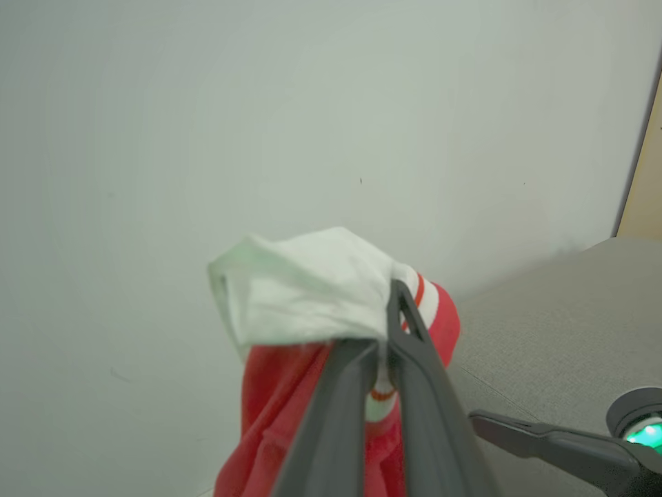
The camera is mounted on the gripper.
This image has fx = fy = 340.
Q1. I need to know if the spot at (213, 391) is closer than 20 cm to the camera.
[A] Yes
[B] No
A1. B

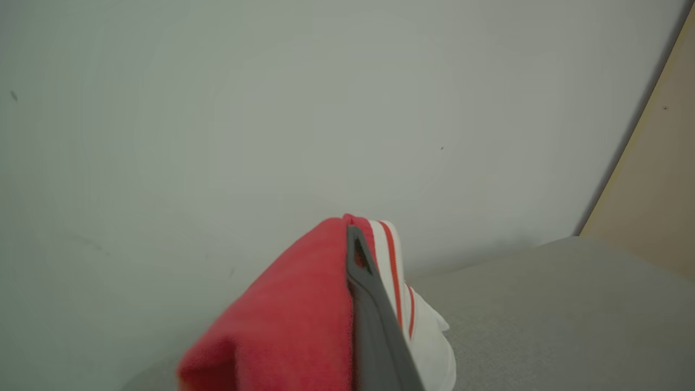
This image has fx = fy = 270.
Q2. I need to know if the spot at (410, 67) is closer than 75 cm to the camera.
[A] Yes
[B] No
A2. A

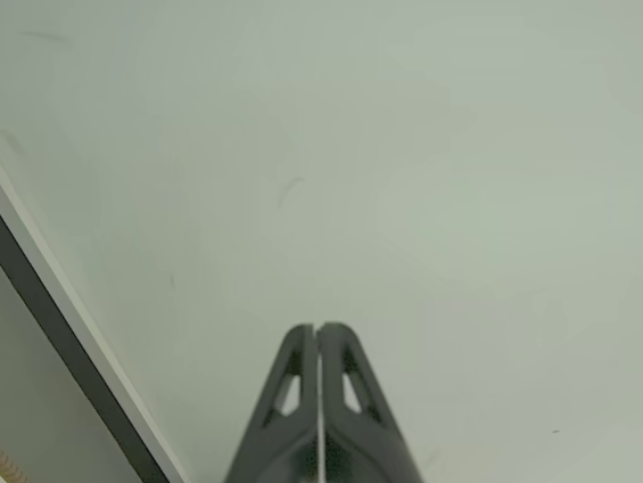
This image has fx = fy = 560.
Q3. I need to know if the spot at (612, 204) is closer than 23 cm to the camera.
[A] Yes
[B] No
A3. B

